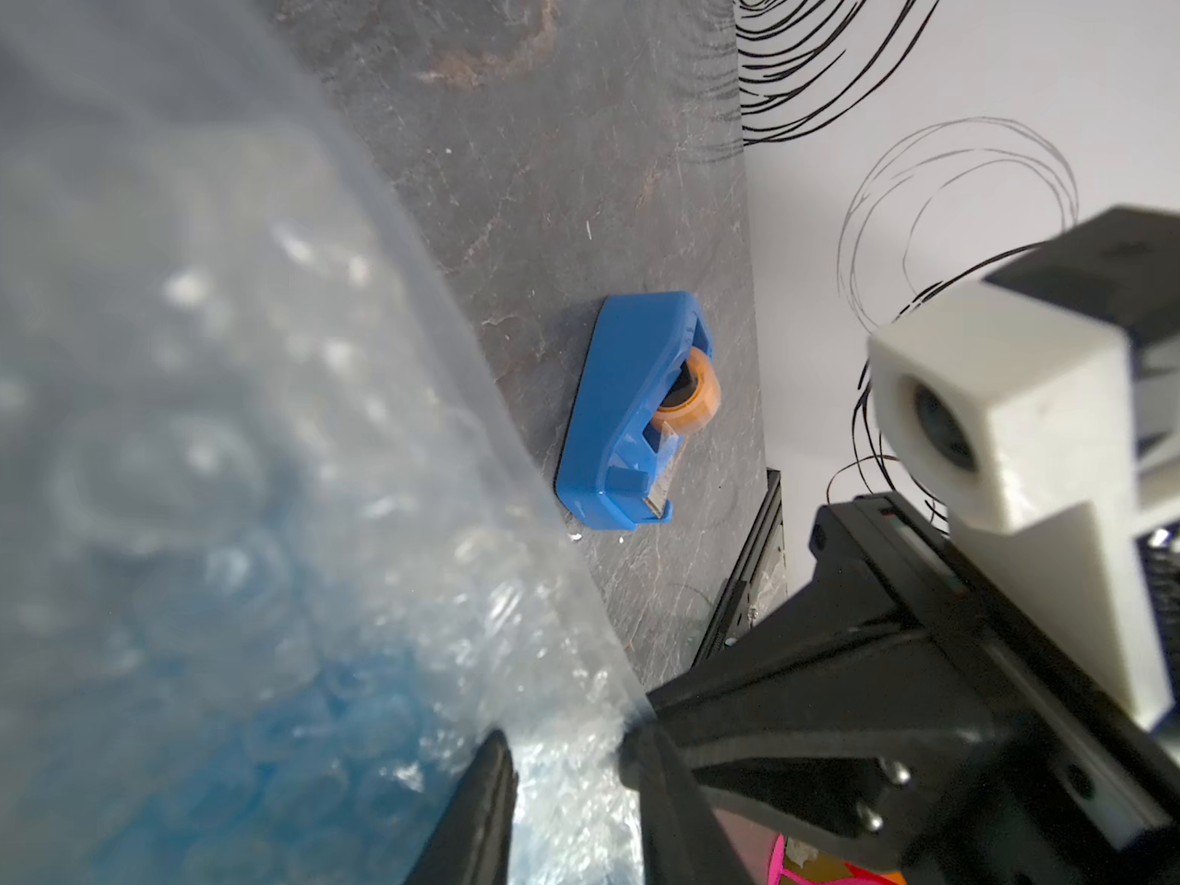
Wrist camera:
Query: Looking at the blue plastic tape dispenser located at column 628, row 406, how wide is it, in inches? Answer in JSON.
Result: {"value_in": 2.6}
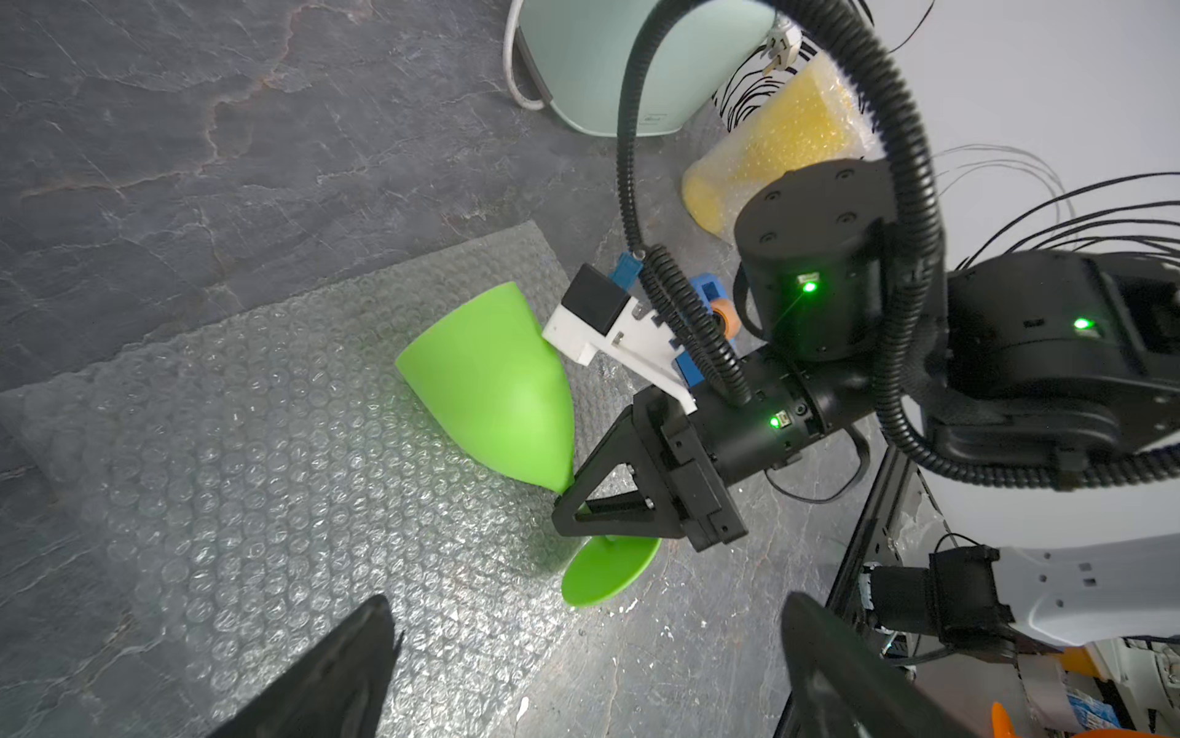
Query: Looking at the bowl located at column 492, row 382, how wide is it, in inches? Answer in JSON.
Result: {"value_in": 2.7}
